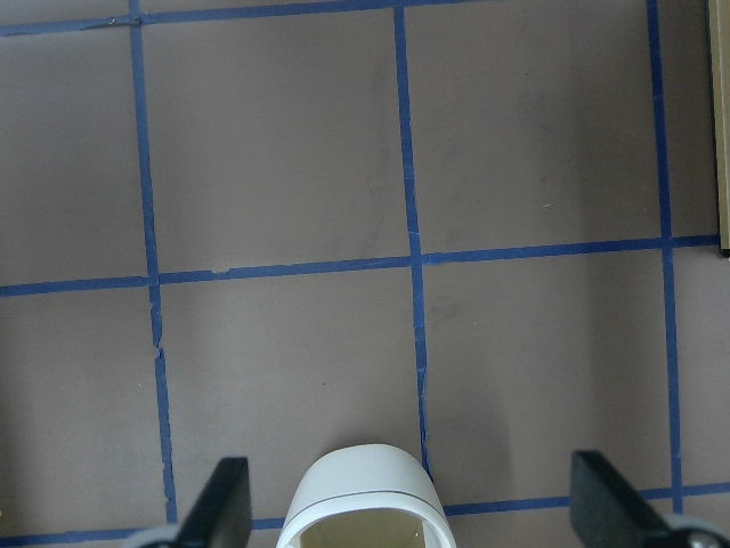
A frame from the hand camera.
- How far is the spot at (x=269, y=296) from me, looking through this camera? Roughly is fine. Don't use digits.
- four hundred eighty-nine millimetres
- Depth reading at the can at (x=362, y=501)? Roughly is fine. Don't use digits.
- three hundred seventy-five millimetres
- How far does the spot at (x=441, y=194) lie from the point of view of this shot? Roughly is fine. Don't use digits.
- four hundred eighty-seven millimetres
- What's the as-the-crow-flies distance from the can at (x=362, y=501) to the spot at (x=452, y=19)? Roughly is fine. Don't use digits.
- four hundred fourteen millimetres
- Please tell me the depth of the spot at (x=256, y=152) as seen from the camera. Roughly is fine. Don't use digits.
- four hundred eighty-two millimetres
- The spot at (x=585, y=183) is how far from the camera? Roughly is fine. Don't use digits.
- four hundred eighty-eight millimetres
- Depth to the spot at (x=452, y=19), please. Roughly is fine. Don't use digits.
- four hundred seventy-nine millimetres
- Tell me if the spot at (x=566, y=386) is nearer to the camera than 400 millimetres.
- no
